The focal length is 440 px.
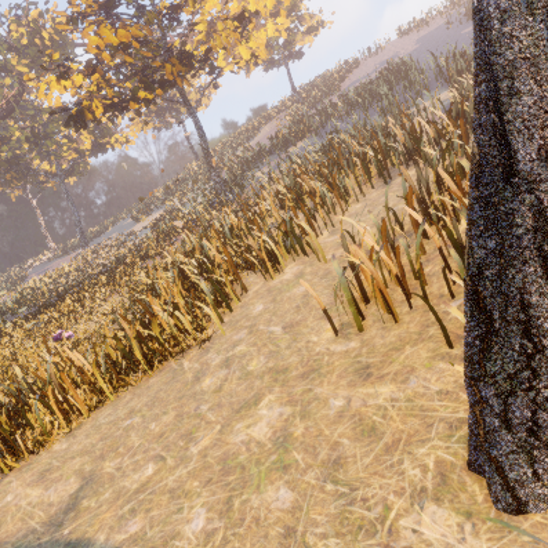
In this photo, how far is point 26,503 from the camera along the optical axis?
215 inches

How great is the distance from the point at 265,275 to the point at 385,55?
4215 centimetres

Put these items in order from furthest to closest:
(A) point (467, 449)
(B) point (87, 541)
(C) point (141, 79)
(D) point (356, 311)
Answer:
1. (C) point (141, 79)
2. (D) point (356, 311)
3. (B) point (87, 541)
4. (A) point (467, 449)

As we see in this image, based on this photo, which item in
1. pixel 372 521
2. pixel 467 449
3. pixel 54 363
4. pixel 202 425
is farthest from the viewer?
pixel 54 363

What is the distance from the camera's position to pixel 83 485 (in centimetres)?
537

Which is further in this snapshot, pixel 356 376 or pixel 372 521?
pixel 356 376

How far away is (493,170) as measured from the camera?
2.52 m

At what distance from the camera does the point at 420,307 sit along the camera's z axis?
594cm

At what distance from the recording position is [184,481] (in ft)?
15.1

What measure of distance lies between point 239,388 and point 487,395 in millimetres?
3829

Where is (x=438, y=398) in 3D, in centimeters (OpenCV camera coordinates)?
(154, 121, 419)

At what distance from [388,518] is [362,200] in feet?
32.9

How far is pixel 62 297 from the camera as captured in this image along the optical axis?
67.1 ft

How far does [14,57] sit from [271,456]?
45.7 metres

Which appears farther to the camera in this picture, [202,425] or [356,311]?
[356,311]

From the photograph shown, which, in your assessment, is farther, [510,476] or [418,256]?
[418,256]

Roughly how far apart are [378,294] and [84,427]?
541 cm

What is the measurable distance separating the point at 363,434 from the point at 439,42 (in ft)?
128

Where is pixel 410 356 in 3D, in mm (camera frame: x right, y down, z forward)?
(1516, 971, 5007)

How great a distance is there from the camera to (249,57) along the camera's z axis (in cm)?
2301

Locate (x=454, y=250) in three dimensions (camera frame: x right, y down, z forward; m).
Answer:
(2.10, -0.22, 5.48)

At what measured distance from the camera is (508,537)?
272 centimetres

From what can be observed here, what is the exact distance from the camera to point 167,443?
5.49 m
